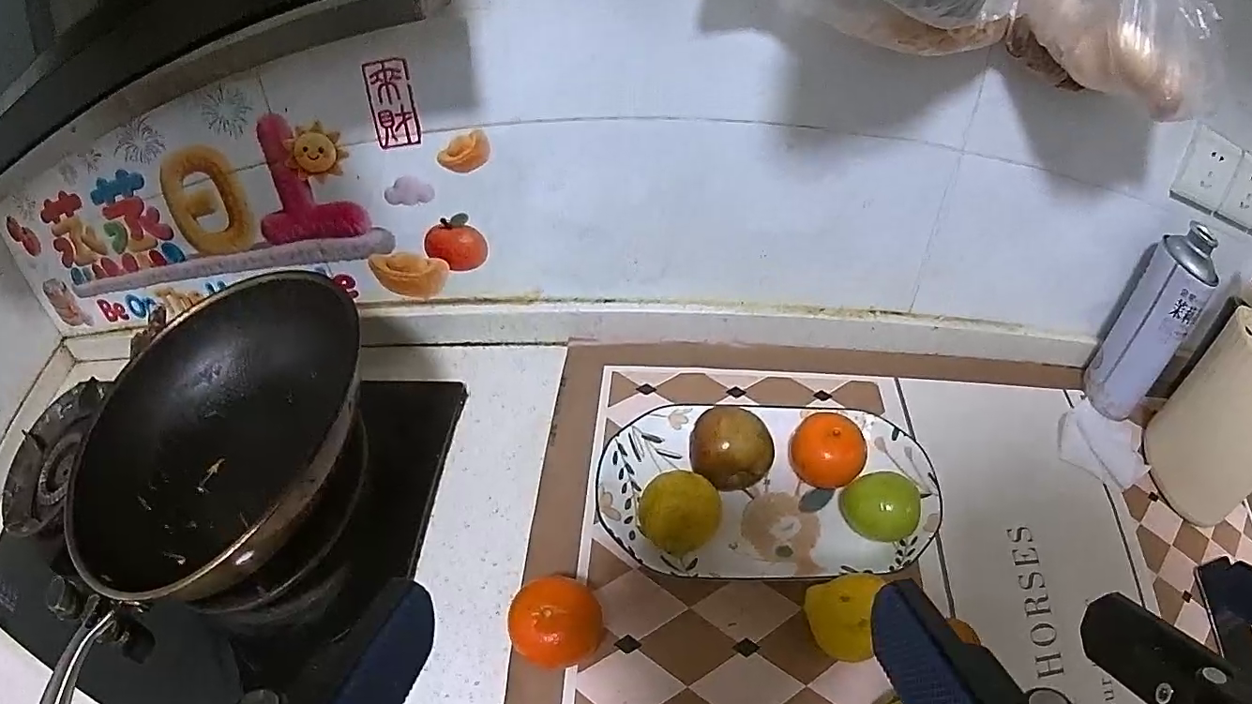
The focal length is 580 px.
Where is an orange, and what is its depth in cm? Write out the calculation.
Position in the image: (830, 453)
Opposite edges: (828, 411), (828, 487)
Span in the image = 487 - 411 = 76 px
Actual span ≈ 6.0 cm
Distance = focal length · actual span / span in the image = 580 · 6.0 / 76 = 45.8 cm
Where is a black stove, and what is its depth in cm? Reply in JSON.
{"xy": [294, 631], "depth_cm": 37.3}
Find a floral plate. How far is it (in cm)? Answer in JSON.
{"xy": [783, 529], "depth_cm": 43.4}
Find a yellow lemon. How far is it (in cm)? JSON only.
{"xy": [835, 605], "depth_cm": 34.8}
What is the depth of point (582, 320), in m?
0.554
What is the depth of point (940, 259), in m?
0.484
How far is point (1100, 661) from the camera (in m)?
0.103
